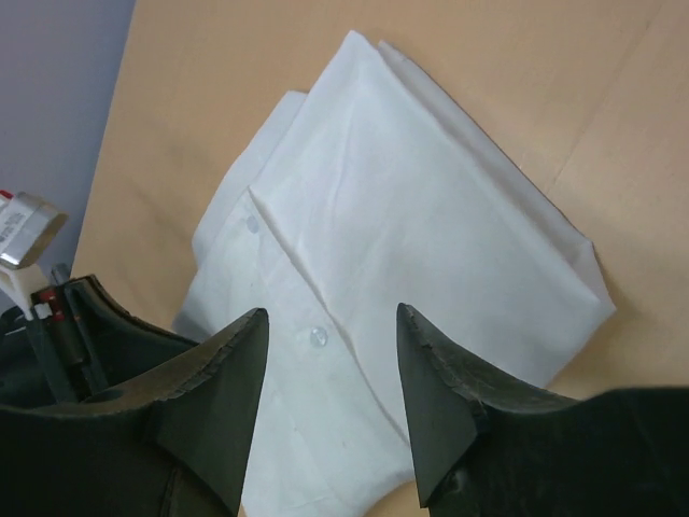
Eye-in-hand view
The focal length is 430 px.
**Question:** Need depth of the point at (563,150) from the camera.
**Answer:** 18.9 cm

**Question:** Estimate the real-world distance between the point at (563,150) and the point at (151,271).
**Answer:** 39.1 cm

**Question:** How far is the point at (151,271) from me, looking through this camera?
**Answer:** 43.5 cm

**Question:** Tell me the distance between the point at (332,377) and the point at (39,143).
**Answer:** 51.5 cm

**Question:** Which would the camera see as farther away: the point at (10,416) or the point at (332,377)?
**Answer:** The point at (332,377)

